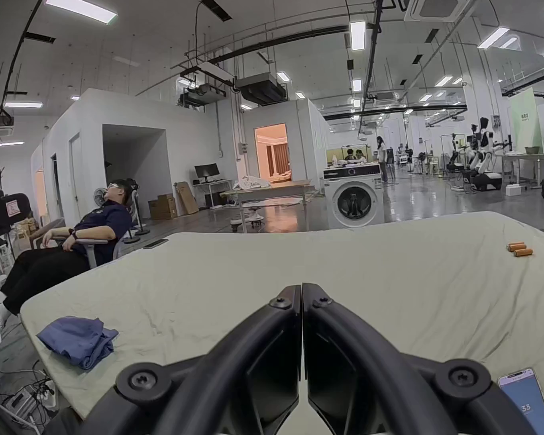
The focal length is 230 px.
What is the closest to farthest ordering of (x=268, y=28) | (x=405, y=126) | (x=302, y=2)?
(x=302, y=2)
(x=268, y=28)
(x=405, y=126)

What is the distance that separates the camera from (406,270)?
597mm

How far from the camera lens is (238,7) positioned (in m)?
4.12

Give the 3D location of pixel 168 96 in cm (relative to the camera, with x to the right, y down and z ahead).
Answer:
(-337.6, -363.6, 600.4)

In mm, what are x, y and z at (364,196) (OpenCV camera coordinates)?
(945, -208, 2193)

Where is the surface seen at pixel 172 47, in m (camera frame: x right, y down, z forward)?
(-3.411, -5.200, 5.432)

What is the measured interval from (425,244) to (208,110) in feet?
25.25

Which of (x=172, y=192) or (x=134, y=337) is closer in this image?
(x=134, y=337)

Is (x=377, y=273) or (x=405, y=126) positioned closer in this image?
(x=377, y=273)

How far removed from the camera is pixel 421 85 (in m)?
6.25

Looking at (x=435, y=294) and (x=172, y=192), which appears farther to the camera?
(x=172, y=192)

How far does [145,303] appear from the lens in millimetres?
633

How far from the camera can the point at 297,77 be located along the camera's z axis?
7.85 metres

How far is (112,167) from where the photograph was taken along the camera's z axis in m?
6.30

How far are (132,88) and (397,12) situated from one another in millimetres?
8903

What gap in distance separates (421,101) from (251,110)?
6.40m

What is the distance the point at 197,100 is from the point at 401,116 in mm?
7141

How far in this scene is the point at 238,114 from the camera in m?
7.10

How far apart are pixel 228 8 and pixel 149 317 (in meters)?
6.69

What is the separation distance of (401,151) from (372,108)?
208.6 centimetres

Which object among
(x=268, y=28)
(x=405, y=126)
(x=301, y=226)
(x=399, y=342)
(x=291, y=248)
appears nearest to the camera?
(x=399, y=342)

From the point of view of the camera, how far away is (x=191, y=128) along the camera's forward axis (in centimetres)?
624.0

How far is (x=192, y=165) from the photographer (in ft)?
20.73
